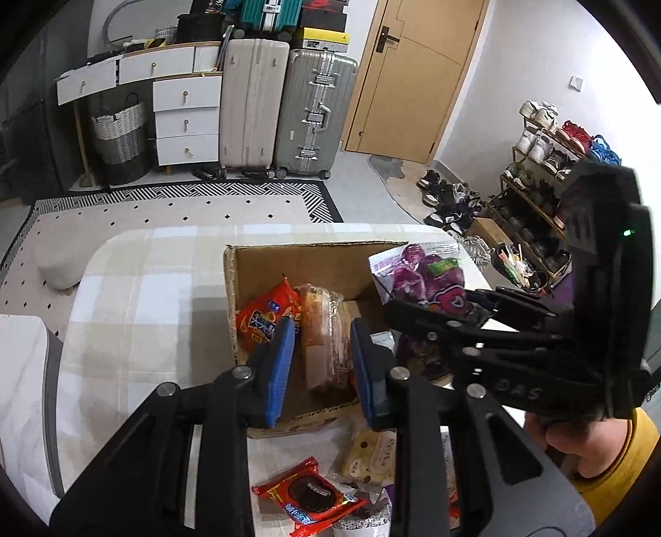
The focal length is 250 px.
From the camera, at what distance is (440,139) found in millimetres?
2666

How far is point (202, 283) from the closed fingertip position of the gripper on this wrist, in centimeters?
27.4

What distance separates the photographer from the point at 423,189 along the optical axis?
2218 mm

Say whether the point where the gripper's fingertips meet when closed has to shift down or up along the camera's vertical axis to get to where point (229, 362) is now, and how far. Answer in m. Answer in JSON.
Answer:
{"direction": "down", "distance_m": 0.086}

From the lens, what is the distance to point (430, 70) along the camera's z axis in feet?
6.300

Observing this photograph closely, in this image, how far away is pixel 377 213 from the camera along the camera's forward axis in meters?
1.679

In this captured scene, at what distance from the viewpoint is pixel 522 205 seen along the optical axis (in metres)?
1.691

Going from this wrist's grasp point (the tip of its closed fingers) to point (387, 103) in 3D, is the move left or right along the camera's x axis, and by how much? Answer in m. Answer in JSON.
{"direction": "right", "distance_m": 0.674}

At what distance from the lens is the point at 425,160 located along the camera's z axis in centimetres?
286.0

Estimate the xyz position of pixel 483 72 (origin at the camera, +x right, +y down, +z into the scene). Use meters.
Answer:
(1.918, -2.243, 1.891)

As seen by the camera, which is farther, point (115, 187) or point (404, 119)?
point (404, 119)

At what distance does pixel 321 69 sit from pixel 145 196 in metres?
1.405

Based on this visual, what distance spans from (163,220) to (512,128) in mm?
3122

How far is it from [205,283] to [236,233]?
0.125 meters

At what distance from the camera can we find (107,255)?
1.062 ft

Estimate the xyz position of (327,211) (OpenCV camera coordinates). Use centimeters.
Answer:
(4.0, -31.2, 154.8)

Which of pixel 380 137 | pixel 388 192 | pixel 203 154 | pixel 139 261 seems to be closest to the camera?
pixel 139 261

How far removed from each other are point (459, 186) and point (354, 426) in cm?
264.6

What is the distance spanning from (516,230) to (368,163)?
4.992 feet

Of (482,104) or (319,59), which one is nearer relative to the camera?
(319,59)

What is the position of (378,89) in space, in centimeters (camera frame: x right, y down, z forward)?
(56.0, -168.3, 202.1)

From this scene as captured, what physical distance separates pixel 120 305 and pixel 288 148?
1.628 meters

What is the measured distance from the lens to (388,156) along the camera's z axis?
2657mm

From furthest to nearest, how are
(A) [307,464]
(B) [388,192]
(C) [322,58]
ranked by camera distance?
(B) [388,192], (C) [322,58], (A) [307,464]

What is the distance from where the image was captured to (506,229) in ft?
5.732

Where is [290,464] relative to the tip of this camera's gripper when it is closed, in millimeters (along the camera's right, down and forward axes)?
(-33, 179, 74)

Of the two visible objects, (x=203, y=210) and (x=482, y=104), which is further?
(x=482, y=104)
